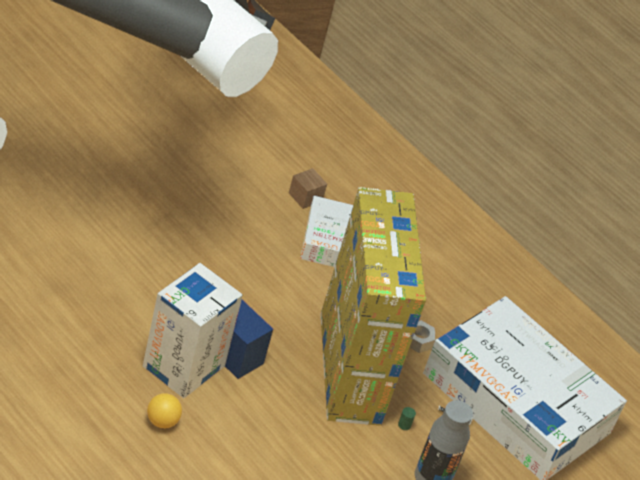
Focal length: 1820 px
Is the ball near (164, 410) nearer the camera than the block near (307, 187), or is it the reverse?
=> the ball
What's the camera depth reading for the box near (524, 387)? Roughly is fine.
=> 2.0m
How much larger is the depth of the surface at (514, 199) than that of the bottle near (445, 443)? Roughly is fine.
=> 1.6m
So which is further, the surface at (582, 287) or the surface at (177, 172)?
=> the surface at (582, 287)
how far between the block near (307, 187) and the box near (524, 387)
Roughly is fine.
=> 0.4m
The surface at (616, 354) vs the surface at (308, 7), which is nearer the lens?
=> the surface at (616, 354)
